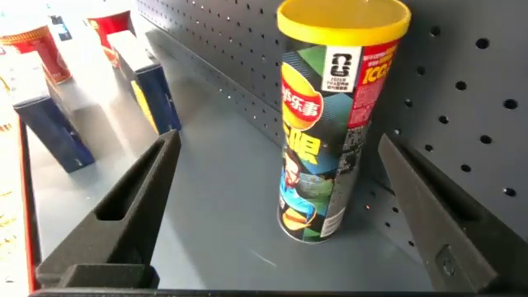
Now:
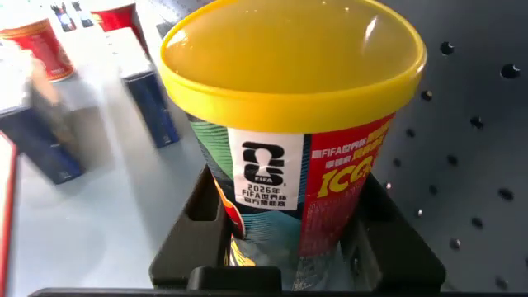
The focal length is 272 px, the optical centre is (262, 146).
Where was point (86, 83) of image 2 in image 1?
[83, 86]
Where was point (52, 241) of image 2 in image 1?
[72, 219]
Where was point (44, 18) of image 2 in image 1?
[44, 25]
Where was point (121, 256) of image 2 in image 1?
hidden
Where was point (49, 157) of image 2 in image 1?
[65, 144]
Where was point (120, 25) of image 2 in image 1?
[116, 30]
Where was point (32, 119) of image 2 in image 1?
[52, 107]
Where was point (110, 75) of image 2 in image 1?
[106, 78]
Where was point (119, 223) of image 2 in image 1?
hidden
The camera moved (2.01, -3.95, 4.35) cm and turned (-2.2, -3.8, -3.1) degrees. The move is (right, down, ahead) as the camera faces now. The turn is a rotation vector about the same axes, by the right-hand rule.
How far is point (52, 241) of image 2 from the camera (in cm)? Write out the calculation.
Match in image 1: (72, 219)
Lens distortion: small
Corrected for the turn = (72, 219) rotated by (2.2, 3.8, 3.1) degrees = (96, 196)
Shift in y = 196 - 241 = -45 px
Pixels from centre = 196 - 146 = 50 px
Depth = (focal length * move down - pixels from centre * move ahead) / shift = (272 * (-3.95) - 50 * 4.35) / (-45) = (-1074.4 - 217.5) / (-45) = -1291.9 / (-45) = 28.7 cm
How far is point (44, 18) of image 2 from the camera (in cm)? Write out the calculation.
Match in image 1: (44, 25)
Lens distortion: small
Corrected for the turn = (44, 25) rotated by (2.2, 3.8, 3.1) degrees = (75, 8)
Shift in x = 75 - 44 = 31 px
Pixels from centre = 75 - 262 = -187 px
Depth = (focal length * move right - pixels from centre * move ahead) / shift = (272 * 2.01 - (-187) * 4.35) / 31 = (546.72 - (-813.45)) / 31 = 1360.17 / 31 = 43.9 cm
